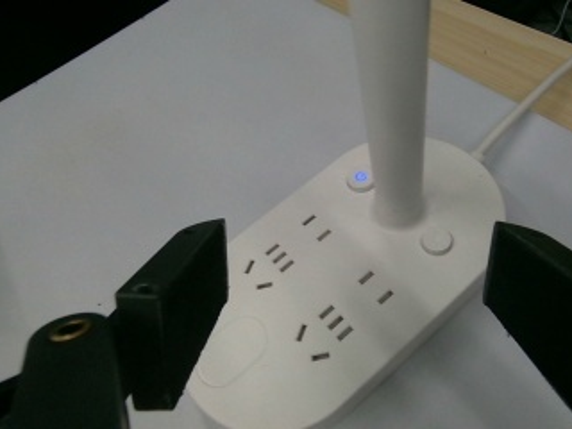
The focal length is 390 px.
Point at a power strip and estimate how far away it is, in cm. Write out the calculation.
Location: (347, 288)
Edges: (203, 406), (473, 158)
Size in the image = √((473 - 203)² + (406 - 158)²) = 367 px
Actual size ≈ 17.5 cm
Distance = focal length × actual size / size in the image = 390 × 17.5 / 367 = 18.6 cm
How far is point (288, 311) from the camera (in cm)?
17.9
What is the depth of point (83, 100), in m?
0.353
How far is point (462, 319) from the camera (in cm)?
19.1
